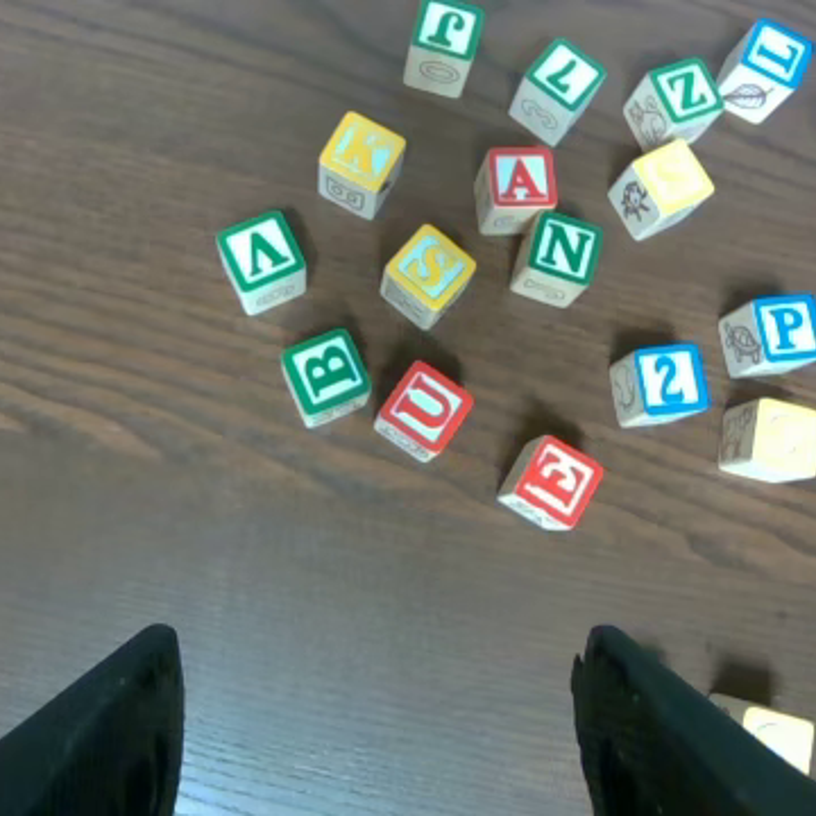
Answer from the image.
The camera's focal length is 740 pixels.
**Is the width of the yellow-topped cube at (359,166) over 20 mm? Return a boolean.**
true

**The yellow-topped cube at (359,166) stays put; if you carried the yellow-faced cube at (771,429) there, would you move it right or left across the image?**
left

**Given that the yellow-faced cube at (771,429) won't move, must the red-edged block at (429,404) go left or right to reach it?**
right

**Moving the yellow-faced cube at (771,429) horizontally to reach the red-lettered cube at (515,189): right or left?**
left

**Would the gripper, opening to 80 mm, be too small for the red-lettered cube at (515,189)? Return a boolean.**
false

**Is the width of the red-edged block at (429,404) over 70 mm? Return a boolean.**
false

